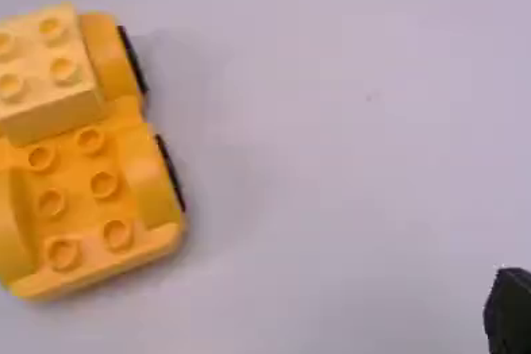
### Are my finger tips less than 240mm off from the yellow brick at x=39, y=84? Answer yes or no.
Yes.

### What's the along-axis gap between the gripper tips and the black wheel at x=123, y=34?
About 110mm.

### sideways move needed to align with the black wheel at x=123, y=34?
41mm left.

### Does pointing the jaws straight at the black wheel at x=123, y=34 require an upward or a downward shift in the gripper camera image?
Up.

